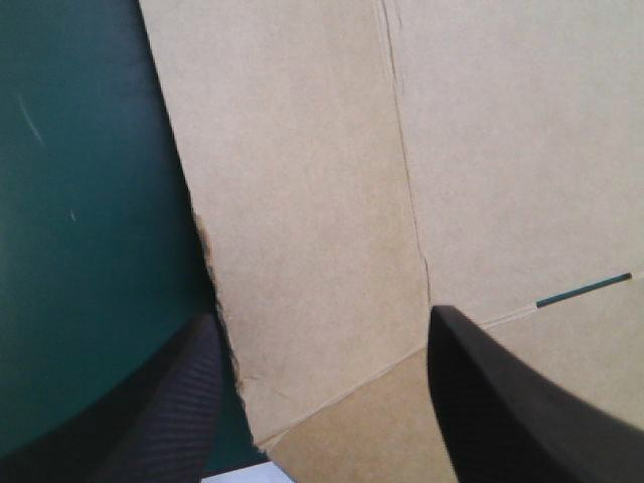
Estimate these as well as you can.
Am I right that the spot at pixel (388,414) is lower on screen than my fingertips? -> Yes.
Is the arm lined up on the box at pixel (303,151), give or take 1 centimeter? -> No
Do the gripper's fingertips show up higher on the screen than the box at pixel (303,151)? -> No.
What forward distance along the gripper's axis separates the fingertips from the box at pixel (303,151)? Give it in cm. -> About 10.1 centimeters.
